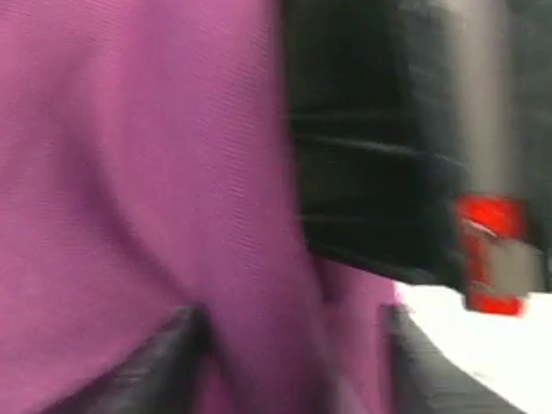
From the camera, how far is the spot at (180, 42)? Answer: roughly 127 millimetres
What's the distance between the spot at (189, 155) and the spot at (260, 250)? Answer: roughly 23 millimetres
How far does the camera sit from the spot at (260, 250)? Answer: roughly 131 millimetres
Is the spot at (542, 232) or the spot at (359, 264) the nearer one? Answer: the spot at (542, 232)
